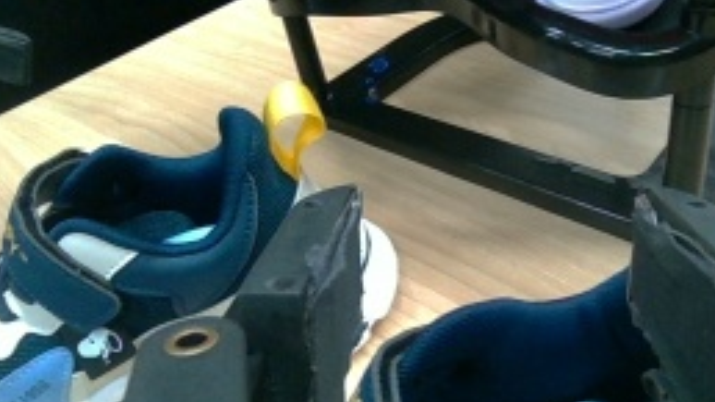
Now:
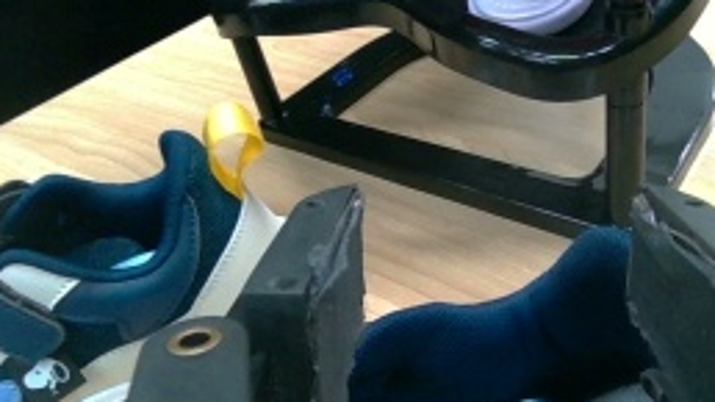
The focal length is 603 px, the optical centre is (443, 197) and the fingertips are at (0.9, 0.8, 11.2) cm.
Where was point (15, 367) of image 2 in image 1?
[69, 334]
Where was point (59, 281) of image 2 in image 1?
[118, 253]
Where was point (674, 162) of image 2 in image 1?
out of view
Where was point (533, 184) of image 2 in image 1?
[582, 180]
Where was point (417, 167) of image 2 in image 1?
[463, 157]
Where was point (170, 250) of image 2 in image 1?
[228, 228]
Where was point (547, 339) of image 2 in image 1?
[614, 341]
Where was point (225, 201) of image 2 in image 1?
[282, 181]
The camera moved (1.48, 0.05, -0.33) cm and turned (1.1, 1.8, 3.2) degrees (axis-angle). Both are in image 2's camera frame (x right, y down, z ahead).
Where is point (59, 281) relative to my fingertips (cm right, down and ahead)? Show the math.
In image 1: (118, 253)
Lens distortion: small
Without the rotation = (118, 253) rotated by (-1.1, -1.8, -3.2) degrees = (96, 285)
Parallax in x = 96 - 59 = 37 px
Pixels from centre = 96 - 443 = -347 px
Depth = (focal length · move right - pixels from centre · move ahead) / parallax = (603 · 1.48 - (-347) · (-0.33)) / 37 = (892.44 - 114.51) / 37 = 777.93 / 37 = 21.0 cm
Right of the camera = (x - centre x) · depth / focal length = (59 - 443) · 21.0 / 603 = -13.4 cm
Down from the camera = (y - centre y) · depth / focal length = (281 - 197) · 21.0 / 603 = 2.9 cm
From the fingertips = (right, down, depth) - fingertips = (-13.4, 2.9, 21.0) - (0.9, 0.8, 11.2) = (-14.3, 2.1, 9.8) cm
Between the fingers? no
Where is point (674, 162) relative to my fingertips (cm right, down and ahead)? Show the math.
In image 1: out of view, so can't triangulate
Estimated depth ≈ 30.5 cm
Right of the camera = (x - centre x) · depth / focal length = (674 - 443) · 30.5 / 603 = 11.7 cm
Down from the camera = (y - centre y) · depth / focal length = (162 - 197) · 30.5 / 603 = -1.8 cm
From the fingertips = (right, down, depth) - fingertips = (11.7, -1.8, 30.5) - (0.9, 0.8, 11.2) = (10.8, -2.6, 19.3) cm
Between the fingers? no
